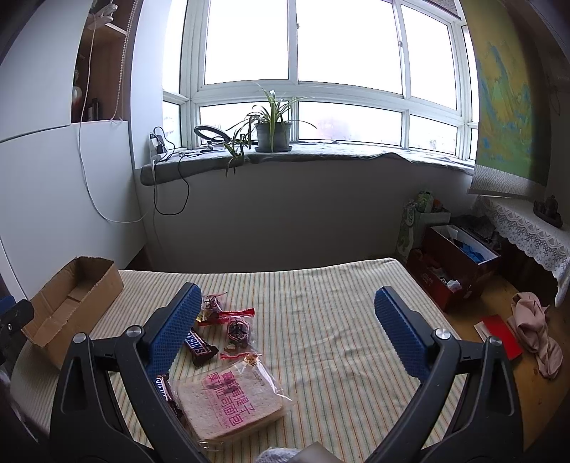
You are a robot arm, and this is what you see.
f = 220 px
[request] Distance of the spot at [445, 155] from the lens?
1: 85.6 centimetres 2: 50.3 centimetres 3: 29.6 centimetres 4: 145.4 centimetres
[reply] 4
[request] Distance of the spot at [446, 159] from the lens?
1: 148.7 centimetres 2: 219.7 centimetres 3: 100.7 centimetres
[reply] 3
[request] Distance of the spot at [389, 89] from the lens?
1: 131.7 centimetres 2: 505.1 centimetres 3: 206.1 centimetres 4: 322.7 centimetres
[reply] 1
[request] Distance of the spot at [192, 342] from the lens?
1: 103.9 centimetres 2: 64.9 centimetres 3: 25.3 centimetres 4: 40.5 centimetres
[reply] 3
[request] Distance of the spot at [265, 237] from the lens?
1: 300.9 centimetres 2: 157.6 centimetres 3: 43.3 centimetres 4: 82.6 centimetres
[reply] 4
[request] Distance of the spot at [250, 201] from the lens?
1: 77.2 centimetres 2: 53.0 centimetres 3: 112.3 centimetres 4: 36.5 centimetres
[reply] 1
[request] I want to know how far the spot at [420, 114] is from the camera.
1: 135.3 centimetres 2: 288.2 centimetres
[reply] 1
